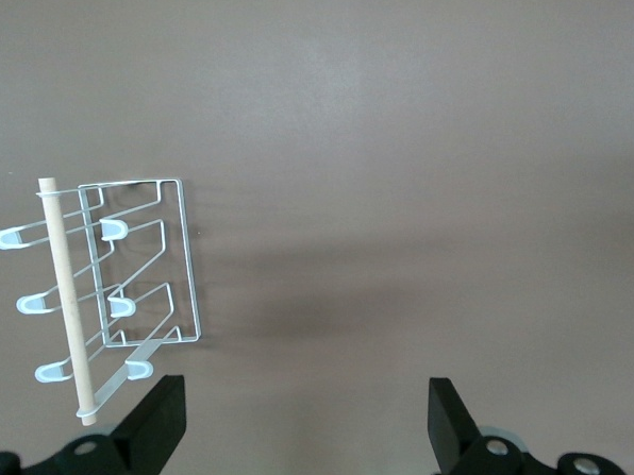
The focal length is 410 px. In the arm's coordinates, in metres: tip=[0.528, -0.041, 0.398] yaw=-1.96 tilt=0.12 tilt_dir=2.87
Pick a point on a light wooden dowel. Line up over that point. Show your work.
Light wooden dowel: pixel (47, 185)
Where the gripper would land: (323, 213)
Error right in the image ≈ -0.247 m
Error up in the image ≈ 0.061 m
Image right, in the arm's axes = (cos(yaw), sin(yaw)) = (cos(-1.96), sin(-1.96)) = (-0.379, -0.925)
Image up, in the arm's axes = (-sin(yaw), cos(yaw)) = (0.925, -0.379)
Move = error right * image right + error up * image up = -0.247 * (-0.379, -0.925) + 0.061 * (0.925, -0.379) = (0.150, 0.205) m
Goal = tip + move = (0.528, -0.041) + (0.150, 0.205) = (0.678, 0.164) m
Length of the move = sqrt(0.150^2 + 0.205^2) = 0.254 m
Lined up before the move (within 0.02 m)? 0.254 >= 0.02, so no
